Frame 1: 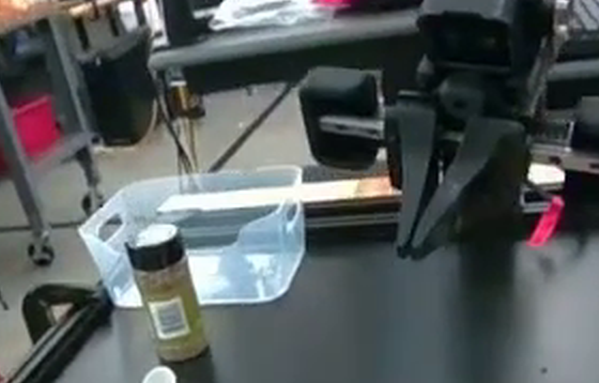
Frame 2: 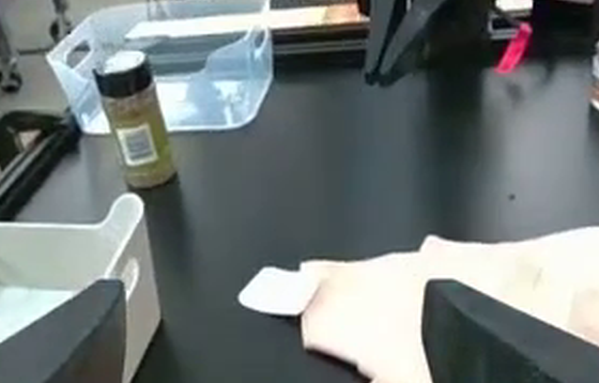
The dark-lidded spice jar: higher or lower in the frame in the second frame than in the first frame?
higher
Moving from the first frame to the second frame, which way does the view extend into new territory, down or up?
down
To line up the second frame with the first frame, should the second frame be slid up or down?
down
